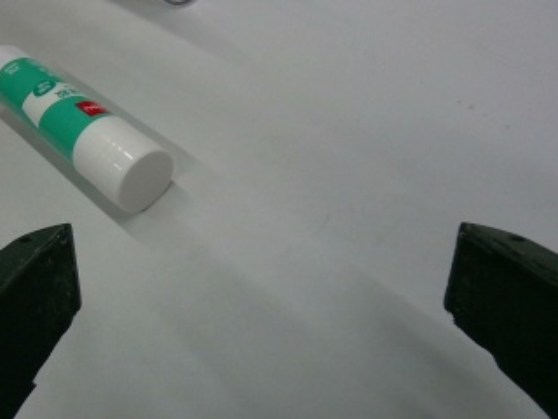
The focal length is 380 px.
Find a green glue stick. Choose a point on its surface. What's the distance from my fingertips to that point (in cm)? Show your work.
Where the fingertips would meet: pixel (256, 231), depth ~ 11.2 cm
Green glue stick: pixel (122, 161), depth ~ 12.5 cm
Ahead = object depth - fingertip depth = 12.5 - 11.2 = 1.3 cm
Right of the fingertips ~ -4.3 cm
Down from the fingertips ~ -2.2 cm
Straight-line distance = sqrt(ahead**2 + right**2 + down**2) = sqrt(1.3**2 + (-4.3)**2 + (-2.2)**2) = 5.0 cm
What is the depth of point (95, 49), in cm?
19.4
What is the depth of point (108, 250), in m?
0.136
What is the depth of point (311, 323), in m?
0.118
